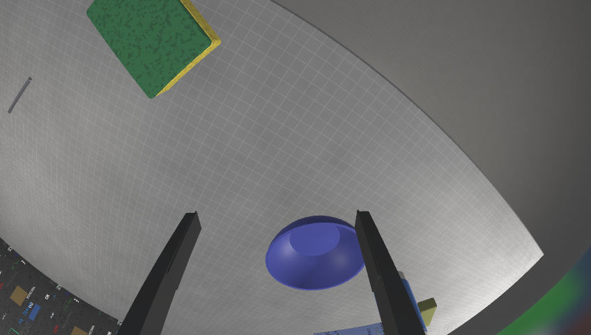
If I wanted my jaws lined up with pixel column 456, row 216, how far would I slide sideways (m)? Should be 0.226 meters right.
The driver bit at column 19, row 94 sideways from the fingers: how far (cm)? My estimate is 33.9 centimeters left.
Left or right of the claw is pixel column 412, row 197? I'm going with right.
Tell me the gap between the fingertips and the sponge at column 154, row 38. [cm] Something like 15.8 centimeters.
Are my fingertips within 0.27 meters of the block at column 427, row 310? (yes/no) no
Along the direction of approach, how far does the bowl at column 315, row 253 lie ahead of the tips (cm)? 13.0 centimeters ahead.
